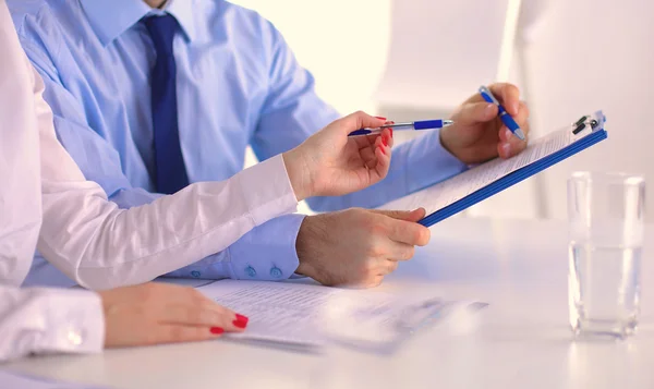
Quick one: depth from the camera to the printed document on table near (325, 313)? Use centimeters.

128.7cm.

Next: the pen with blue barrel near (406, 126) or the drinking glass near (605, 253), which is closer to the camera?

The nearer one is the drinking glass.

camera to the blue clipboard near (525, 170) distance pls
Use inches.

Its depth is about 54.7in.

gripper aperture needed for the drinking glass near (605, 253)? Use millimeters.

68mm, roughly.

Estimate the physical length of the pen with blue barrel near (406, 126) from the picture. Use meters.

I'd put the pen with blue barrel near (406, 126) at 0.131m.

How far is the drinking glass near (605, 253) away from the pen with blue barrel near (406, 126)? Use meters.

I get 0.378m.

